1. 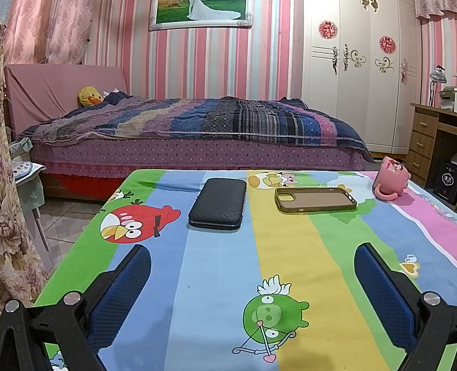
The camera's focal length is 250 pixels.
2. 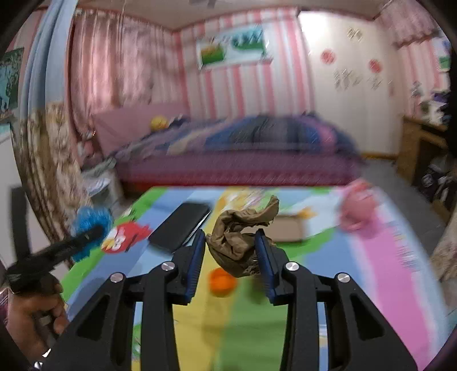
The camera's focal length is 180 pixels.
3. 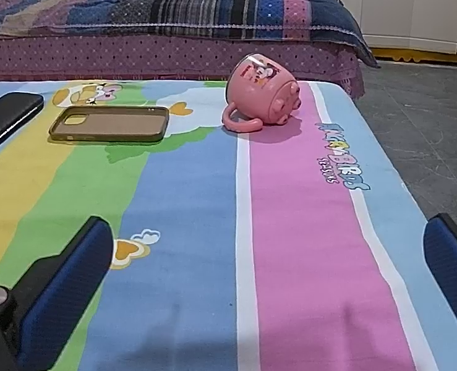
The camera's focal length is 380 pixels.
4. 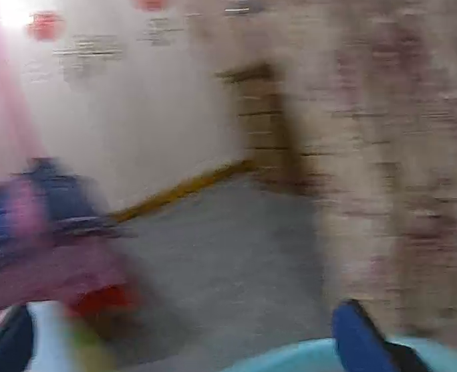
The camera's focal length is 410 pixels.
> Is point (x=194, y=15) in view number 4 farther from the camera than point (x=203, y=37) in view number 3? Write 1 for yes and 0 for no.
1
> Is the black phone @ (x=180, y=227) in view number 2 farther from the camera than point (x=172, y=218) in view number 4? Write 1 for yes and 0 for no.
0
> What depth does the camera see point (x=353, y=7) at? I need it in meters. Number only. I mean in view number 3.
2.29
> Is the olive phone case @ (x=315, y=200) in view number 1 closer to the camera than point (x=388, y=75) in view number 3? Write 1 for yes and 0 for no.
1
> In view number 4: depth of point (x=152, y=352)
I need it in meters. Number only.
1.24
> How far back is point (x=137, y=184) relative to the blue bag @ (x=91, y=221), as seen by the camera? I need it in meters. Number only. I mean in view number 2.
1.34
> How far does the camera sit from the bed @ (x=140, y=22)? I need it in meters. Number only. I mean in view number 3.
1.16
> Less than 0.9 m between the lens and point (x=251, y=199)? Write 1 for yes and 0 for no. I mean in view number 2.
1
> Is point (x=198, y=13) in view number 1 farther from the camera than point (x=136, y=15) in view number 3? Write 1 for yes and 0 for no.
1
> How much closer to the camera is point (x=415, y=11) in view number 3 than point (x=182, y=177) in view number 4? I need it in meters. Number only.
0.61
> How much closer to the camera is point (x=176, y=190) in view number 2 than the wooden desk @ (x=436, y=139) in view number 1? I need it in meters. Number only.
1.05
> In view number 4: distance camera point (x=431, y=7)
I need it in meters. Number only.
0.75
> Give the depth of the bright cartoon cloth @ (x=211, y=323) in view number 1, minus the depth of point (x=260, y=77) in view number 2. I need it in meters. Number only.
-2.31
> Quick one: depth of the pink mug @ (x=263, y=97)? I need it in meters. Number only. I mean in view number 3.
0.44
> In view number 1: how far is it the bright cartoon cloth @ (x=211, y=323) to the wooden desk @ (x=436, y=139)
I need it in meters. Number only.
2.33
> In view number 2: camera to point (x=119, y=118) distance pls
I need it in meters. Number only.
1.71
